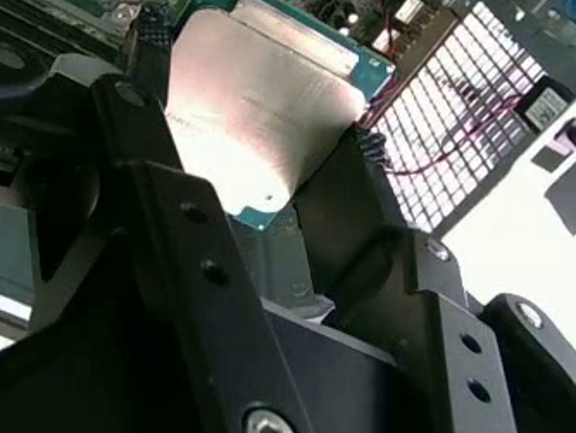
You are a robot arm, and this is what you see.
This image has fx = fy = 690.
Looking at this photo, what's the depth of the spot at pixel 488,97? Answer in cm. 26.8
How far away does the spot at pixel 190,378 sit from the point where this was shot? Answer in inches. 2.6
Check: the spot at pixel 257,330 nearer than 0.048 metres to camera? No
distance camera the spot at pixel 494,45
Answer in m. 0.283
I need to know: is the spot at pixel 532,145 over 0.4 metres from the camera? No
